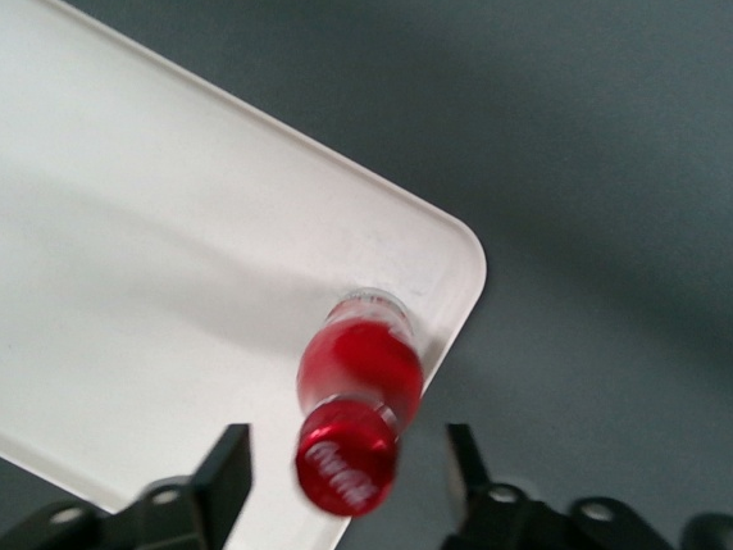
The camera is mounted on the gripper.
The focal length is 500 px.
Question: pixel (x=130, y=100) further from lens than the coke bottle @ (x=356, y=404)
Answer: yes

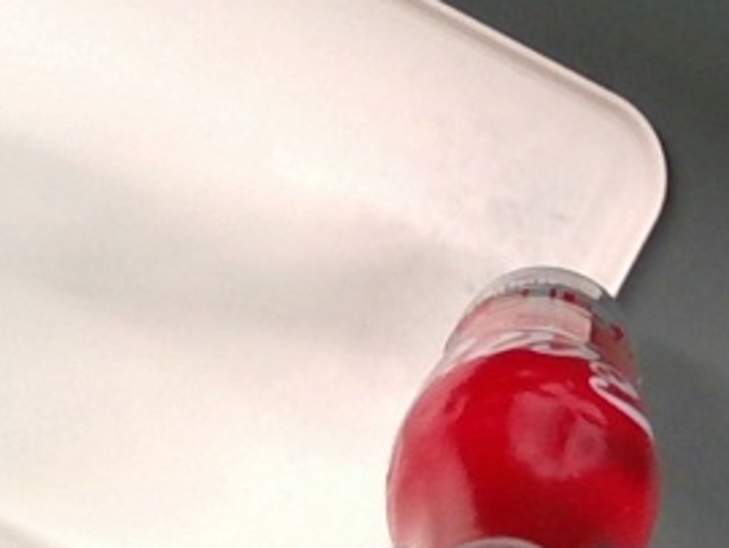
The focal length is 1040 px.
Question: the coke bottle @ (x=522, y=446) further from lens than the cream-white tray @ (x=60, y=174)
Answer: no

